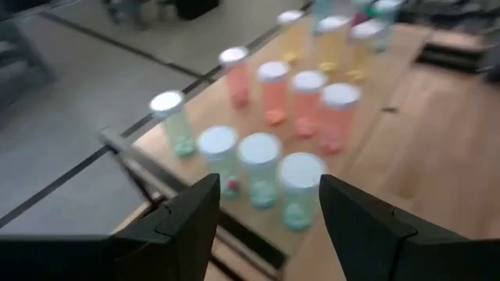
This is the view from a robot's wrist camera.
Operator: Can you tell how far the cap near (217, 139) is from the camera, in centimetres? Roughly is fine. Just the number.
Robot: 17
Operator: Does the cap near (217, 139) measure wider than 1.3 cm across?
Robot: Yes
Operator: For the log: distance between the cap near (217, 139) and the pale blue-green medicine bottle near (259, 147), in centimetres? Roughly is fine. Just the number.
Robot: 3
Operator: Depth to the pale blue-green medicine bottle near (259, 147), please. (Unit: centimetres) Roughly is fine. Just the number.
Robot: 17
